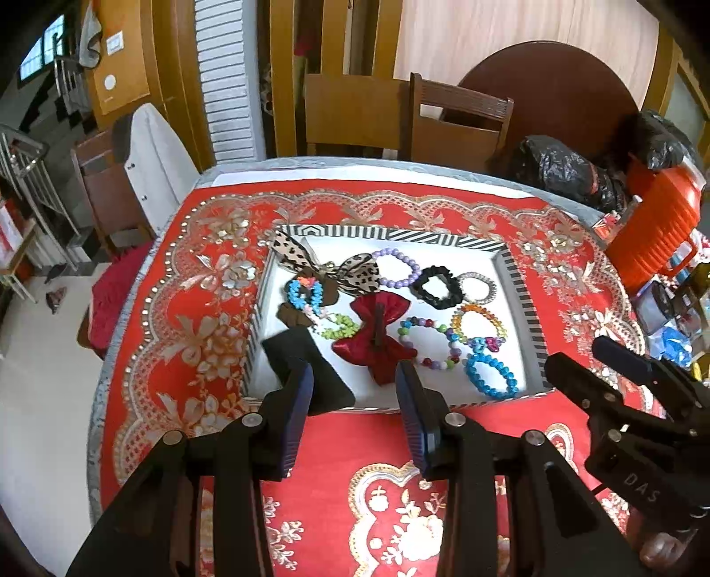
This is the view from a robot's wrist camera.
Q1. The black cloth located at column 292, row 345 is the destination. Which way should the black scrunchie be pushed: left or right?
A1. left

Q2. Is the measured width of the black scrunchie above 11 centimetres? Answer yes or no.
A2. No.

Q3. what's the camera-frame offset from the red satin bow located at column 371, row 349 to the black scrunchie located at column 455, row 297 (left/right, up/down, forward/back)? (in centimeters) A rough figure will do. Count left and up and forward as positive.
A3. [-11, 5, 5]

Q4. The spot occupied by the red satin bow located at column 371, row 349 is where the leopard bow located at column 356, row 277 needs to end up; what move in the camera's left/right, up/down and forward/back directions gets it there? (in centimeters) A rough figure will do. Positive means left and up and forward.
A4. [-2, -8, -4]

